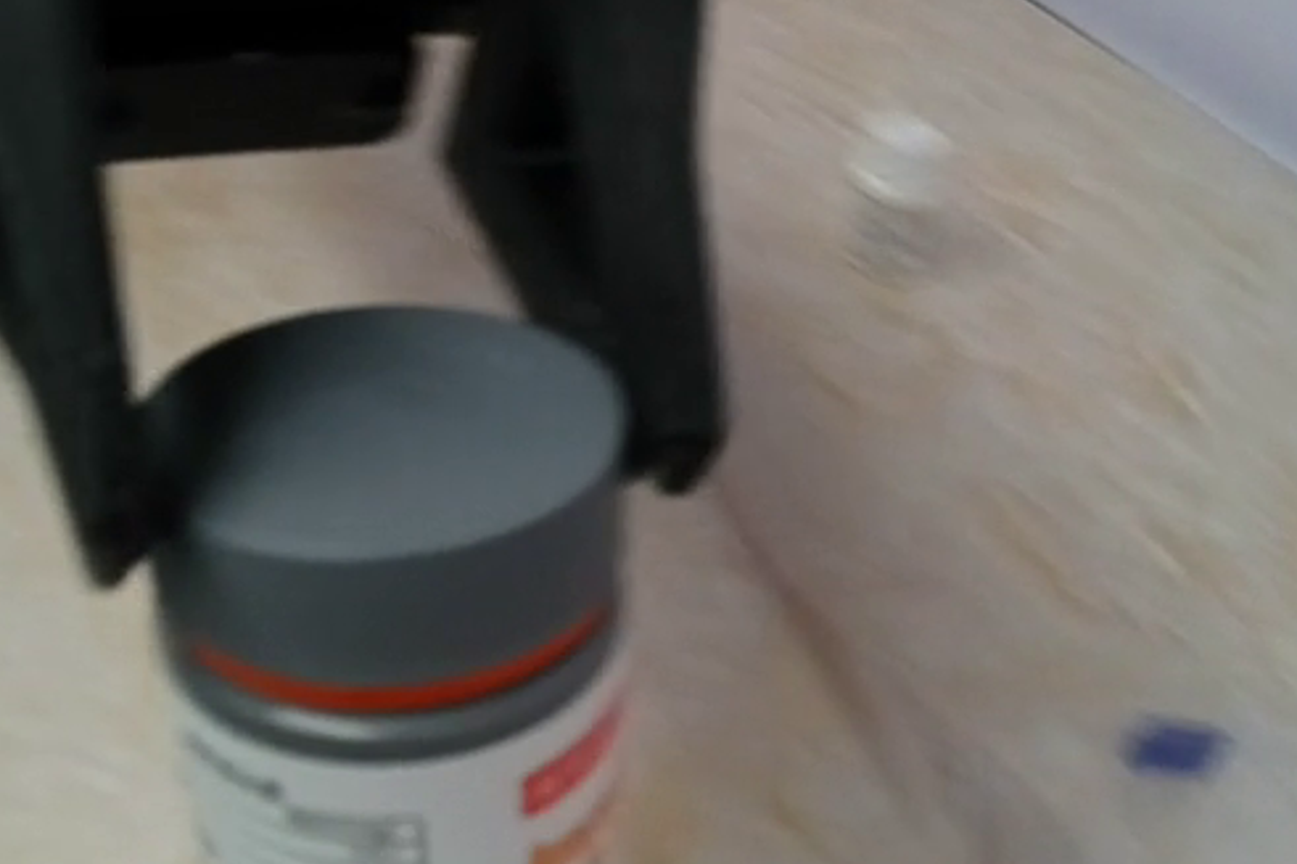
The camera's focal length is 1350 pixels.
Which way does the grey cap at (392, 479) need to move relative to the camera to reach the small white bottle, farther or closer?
Farther.
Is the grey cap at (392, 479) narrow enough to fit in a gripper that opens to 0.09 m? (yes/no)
Yes.
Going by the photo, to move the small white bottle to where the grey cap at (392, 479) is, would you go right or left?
Left.
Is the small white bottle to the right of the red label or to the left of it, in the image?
Right.
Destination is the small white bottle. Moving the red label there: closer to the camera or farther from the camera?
Farther.
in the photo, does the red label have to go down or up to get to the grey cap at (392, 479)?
Up.
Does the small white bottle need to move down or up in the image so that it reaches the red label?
Down.
